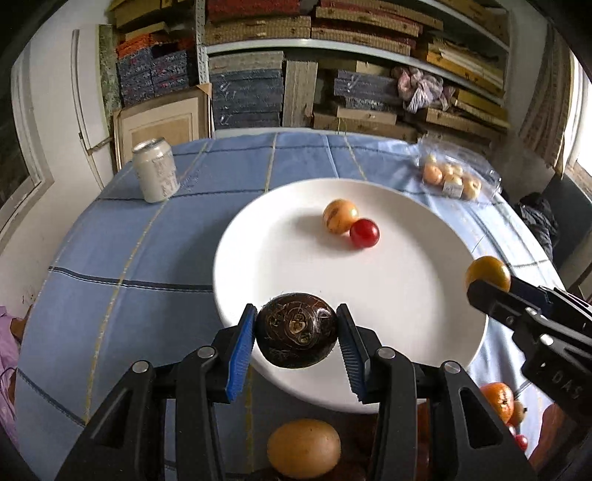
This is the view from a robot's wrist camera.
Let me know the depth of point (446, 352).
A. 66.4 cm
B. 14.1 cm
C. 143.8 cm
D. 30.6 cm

B

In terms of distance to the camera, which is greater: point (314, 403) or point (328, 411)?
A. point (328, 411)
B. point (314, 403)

A

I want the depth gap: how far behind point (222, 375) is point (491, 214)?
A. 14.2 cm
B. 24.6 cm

B

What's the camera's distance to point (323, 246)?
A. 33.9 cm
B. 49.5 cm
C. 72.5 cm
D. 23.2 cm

D

